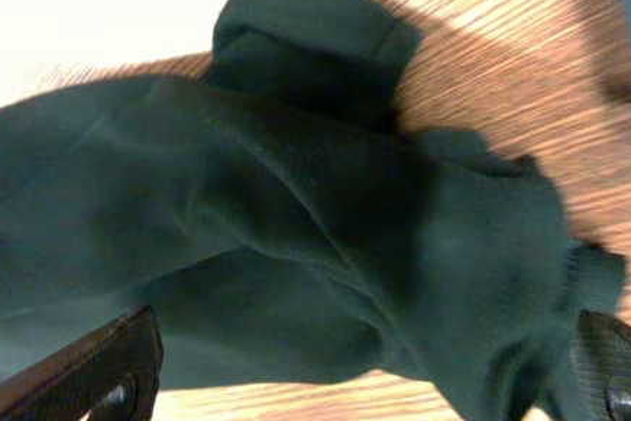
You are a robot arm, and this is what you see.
Q1. Please report the left/right offset of the dark garment seen at column 335, row 249 from the gripper. In centimetres, please. Just the number. Use signs: + is right.
A1. -1.4

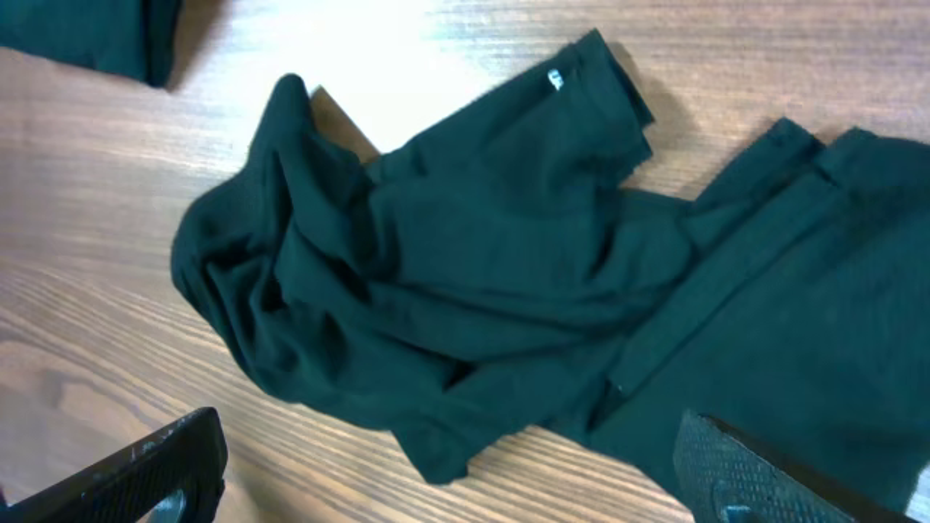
Q2. Please report the left/right offset of the dark garment seen at column 446, row 292 from the gripper. In centimetres, please. Just the number. Positive means right.
A2. -1.0

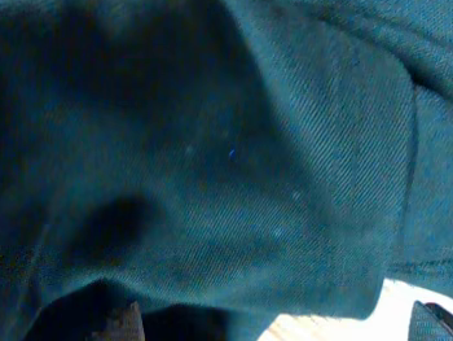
Q3. Please report the left/right offset of the dark garment seen at column 228, row 132 from the gripper. In centimetres, please. Just the number. Count right as positive.
A3. -1.6

